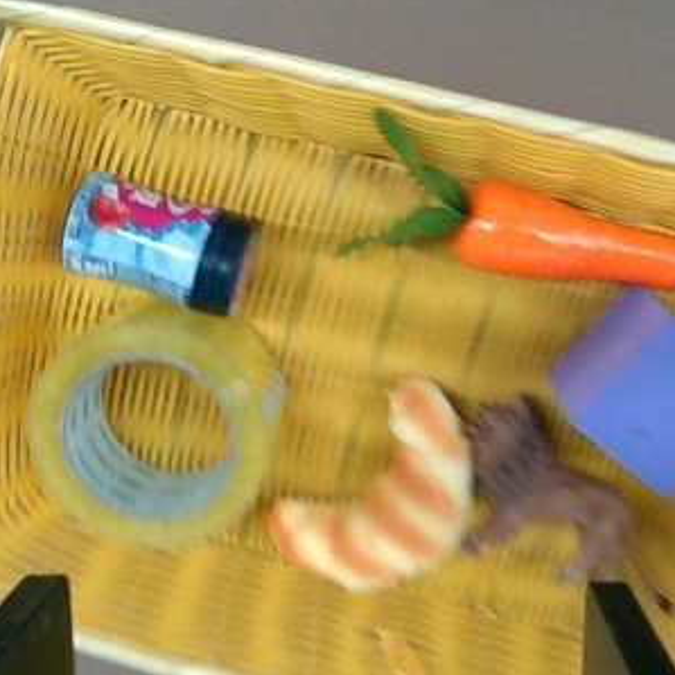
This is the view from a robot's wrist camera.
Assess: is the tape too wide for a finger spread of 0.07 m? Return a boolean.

true

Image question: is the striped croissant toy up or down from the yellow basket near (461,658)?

up

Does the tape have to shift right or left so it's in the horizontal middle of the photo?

right

